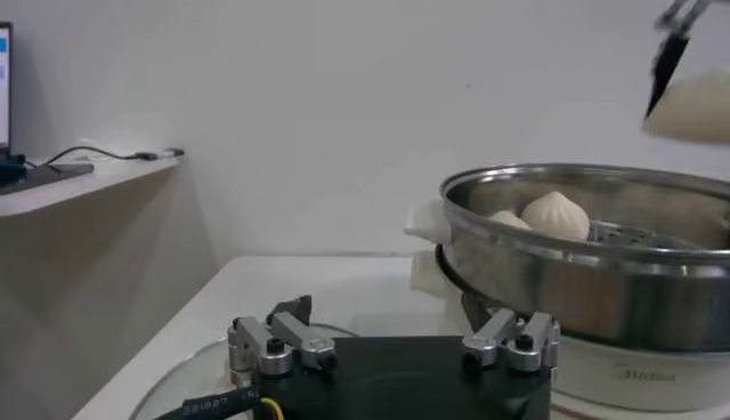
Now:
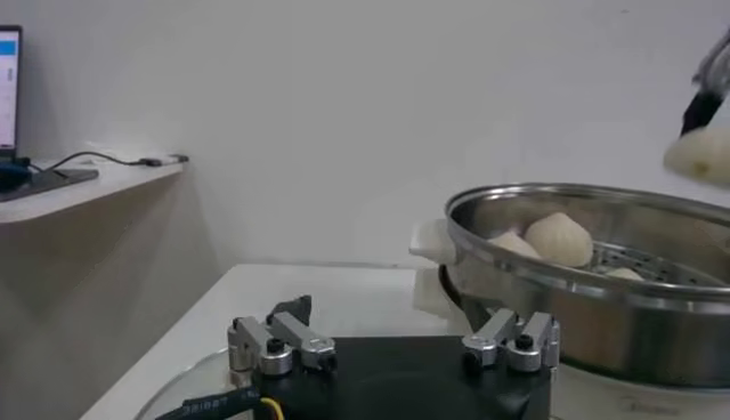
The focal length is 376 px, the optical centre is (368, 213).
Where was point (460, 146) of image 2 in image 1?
[455, 132]
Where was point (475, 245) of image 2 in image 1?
[470, 223]
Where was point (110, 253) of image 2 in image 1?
[108, 250]
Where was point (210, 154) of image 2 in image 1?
[205, 147]
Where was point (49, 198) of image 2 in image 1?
[44, 191]
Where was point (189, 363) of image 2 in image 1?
[190, 353]
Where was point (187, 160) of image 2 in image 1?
[183, 154]
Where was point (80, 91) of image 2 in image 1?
[72, 87]
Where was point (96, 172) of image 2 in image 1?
[91, 167]
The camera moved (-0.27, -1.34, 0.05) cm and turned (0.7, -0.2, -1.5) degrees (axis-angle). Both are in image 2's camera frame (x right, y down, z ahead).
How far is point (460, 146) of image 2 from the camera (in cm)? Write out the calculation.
In image 1: (455, 132)
Lens distortion: small
With the camera's turn undone = (455, 132) rotated by (-0.7, 0.2, 1.5) degrees = (458, 139)
Disparity in y = 139 - 146 = -7 px, too small to triangulate
Depth by eye ≈ 67.4 cm
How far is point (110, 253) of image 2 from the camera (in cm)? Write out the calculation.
In image 1: (108, 250)
Lens distortion: small
With the camera's turn undone = (108, 250) rotated by (-0.7, 0.2, 1.5) degrees = (109, 248)
Disparity in y = 248 - 253 = -5 px, too small to triangulate
Depth by eye ≈ 81.0 cm
